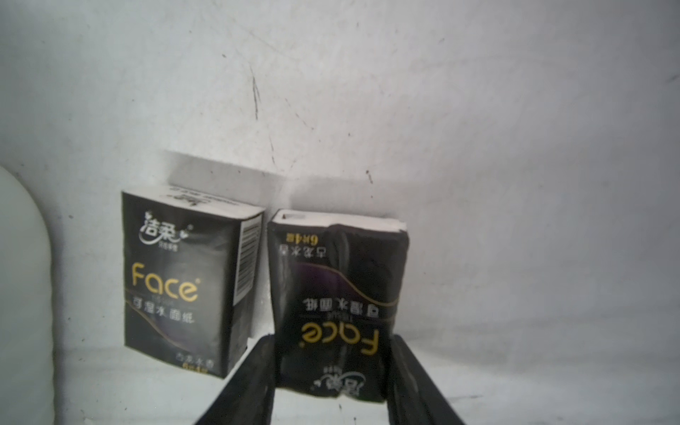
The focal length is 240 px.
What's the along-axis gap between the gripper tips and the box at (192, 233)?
6 millimetres
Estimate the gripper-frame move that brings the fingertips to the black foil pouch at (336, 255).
Right: 1 millimetre, up: 42 millimetres and back: 0 millimetres
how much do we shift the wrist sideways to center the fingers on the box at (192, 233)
Left: 48 millimetres
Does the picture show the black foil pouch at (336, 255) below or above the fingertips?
Above
